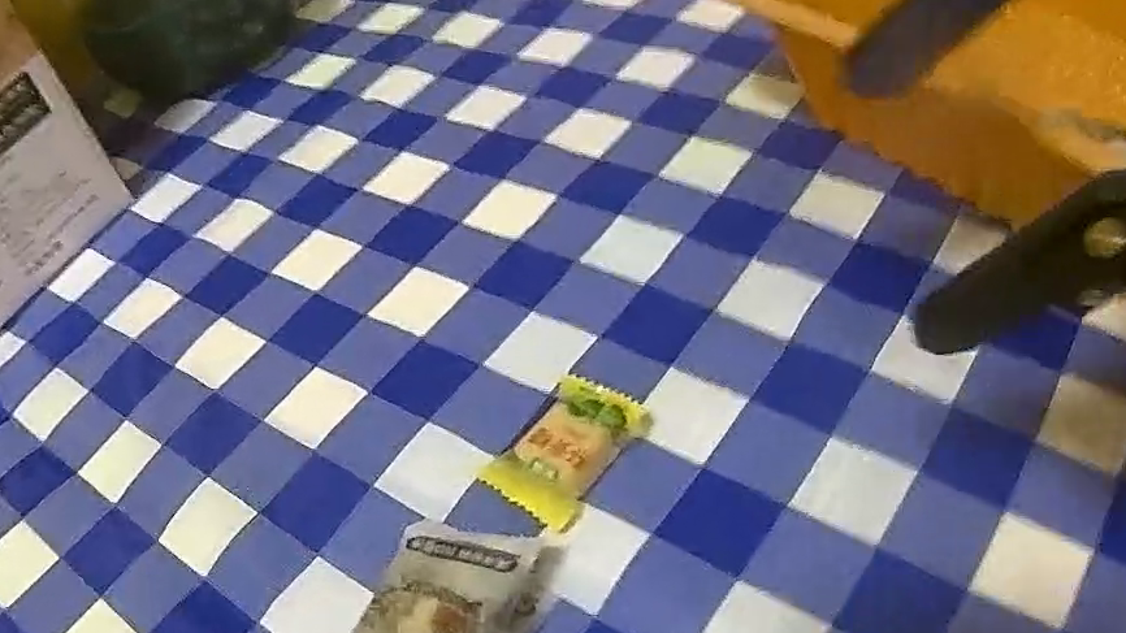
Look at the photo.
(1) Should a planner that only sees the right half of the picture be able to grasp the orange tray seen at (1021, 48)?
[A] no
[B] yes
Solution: B
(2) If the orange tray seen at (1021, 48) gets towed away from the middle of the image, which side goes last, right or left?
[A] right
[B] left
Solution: B
